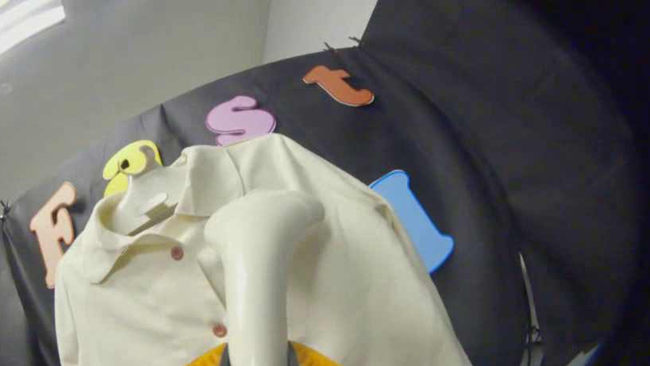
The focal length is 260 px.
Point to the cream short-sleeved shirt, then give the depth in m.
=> (127, 310), 0.17 meters
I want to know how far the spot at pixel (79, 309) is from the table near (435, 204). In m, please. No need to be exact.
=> No table in view, so I can't say.
